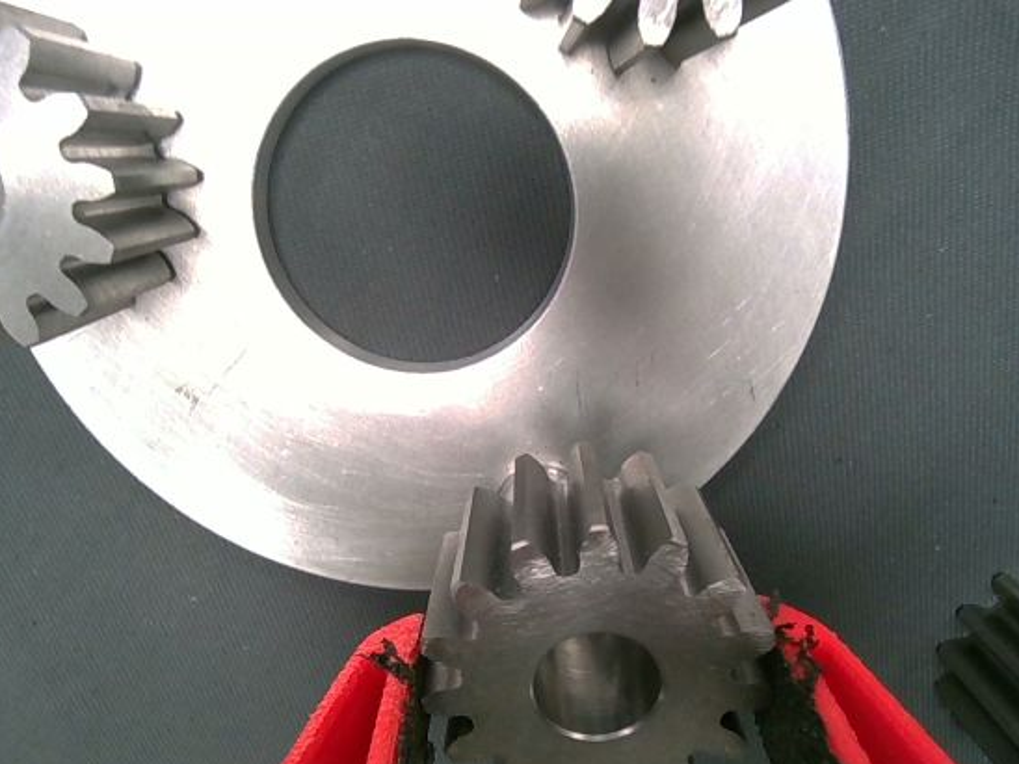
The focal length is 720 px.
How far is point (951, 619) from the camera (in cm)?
15.6
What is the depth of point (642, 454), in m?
0.10
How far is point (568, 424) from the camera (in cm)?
12.6
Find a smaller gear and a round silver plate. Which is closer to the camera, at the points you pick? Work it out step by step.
Smaller gear: pixel (597, 623), depth ~ 7.9 cm
Round silver plate: pixel (328, 456), depth ~ 12.7 cm
Depths: 7.9 < 12.7
Closer to the camera: smaller gear
